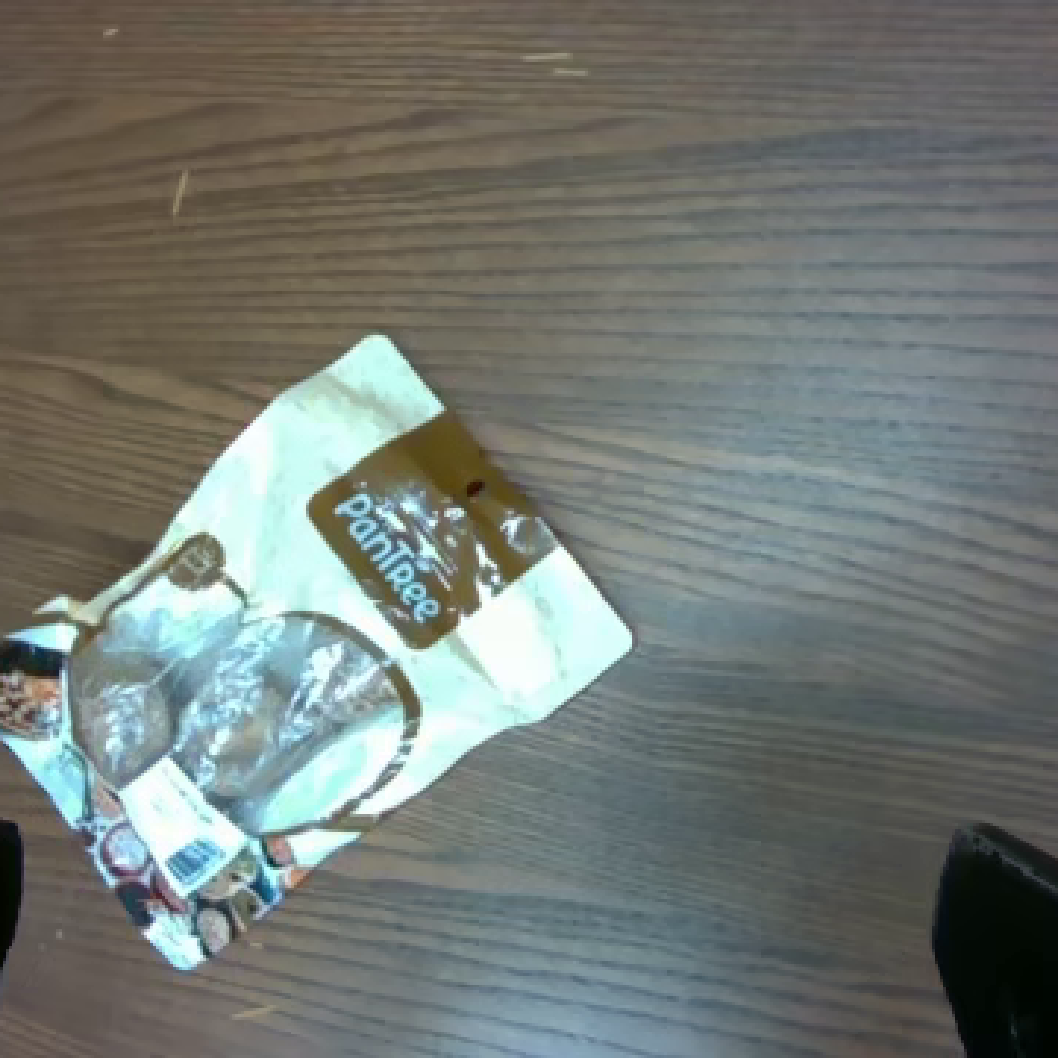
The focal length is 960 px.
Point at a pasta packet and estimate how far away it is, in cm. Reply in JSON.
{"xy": [357, 618], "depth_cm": 34.7}
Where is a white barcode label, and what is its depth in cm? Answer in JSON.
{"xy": [195, 839], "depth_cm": 36.8}
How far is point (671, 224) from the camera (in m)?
0.352
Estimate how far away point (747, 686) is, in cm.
33.3
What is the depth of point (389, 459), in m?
0.358
